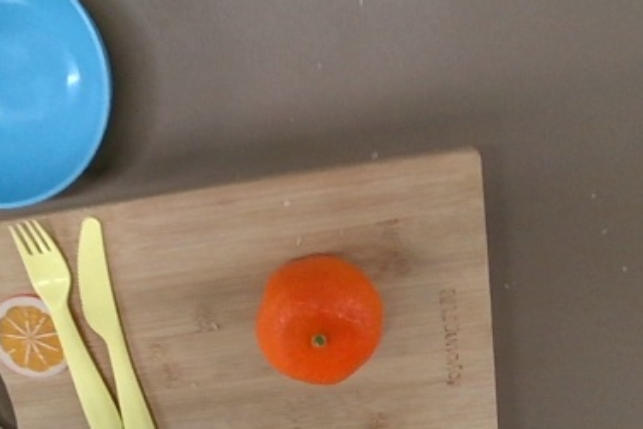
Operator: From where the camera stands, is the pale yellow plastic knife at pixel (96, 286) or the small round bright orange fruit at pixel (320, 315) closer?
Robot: the small round bright orange fruit
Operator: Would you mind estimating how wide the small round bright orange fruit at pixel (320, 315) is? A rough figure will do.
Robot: approx. 70 mm
